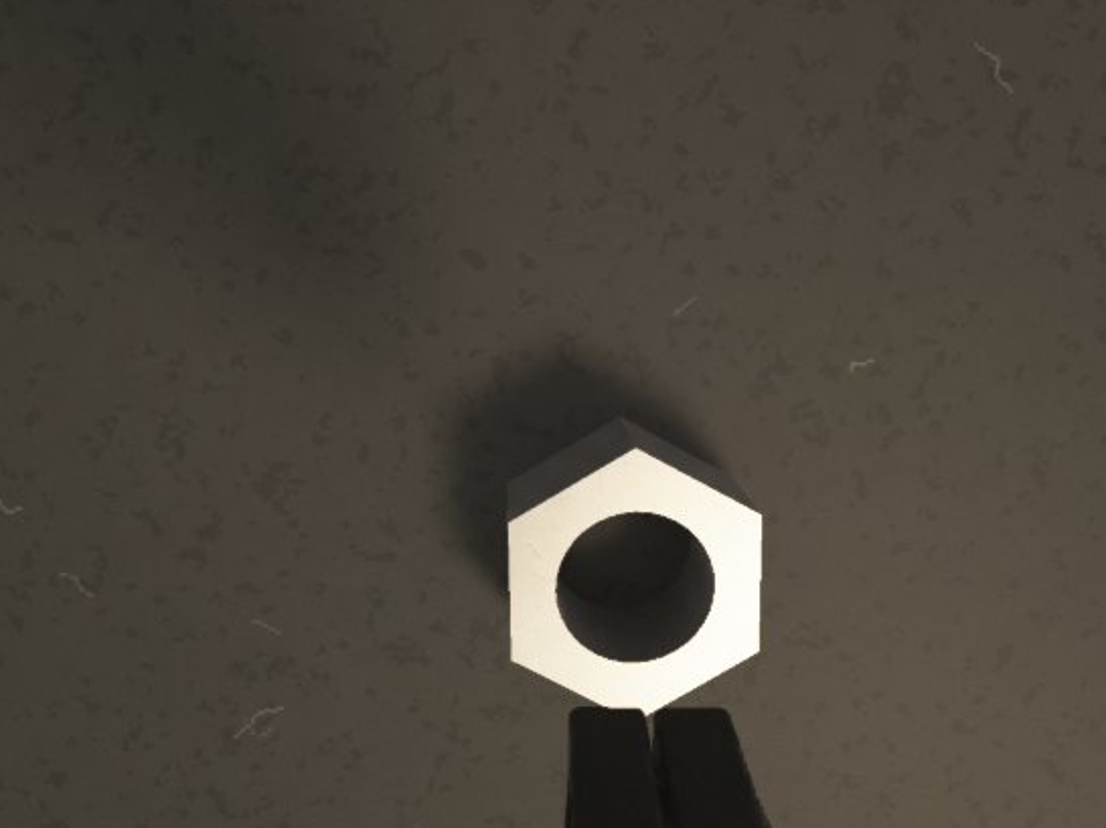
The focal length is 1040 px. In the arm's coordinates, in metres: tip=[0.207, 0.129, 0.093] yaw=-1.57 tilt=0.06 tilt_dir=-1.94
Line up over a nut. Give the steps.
Nut: at (659, 628)
Where the gripper would land: (585, 541)
Offset right in the image ≈ 0.011 m
Offset up in the image ≈ -0.011 m
Image right, in the arm's axes = (cos(yaw), sin(yaw)) = (cos(-1.57), sin(-1.57)) = (0.001, -1.000)
Image up, in the arm's axes = (-sin(yaw), cos(yaw)) = (1.000, 0.001)
Move = offset right × image right + offset up × image up = 0.011 × (0.001, -1.000) + (-0.011) × (1.000, 0.001) = (-0.011, -0.011) m
Goal = tip + move = (0.207, 0.129) + (-0.011, -0.011) = (0.196, 0.118) m
Distance to move = √((-0.011)² + (-0.011)²) = 0.016 m
Lined up already (within 0.02 m)? 0.016 < 0.02, so yes
